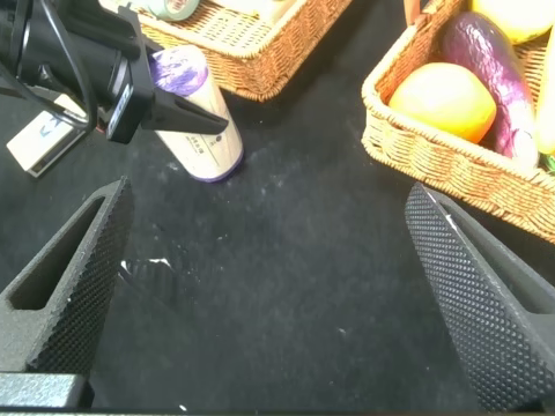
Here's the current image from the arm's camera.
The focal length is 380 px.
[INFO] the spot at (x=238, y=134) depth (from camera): 14.2 inches
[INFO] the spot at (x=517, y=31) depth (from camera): 13.4 inches
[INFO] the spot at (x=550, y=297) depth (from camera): 3.2 inches
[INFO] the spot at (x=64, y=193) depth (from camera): 16.0 inches
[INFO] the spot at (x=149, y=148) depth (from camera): 16.1 inches
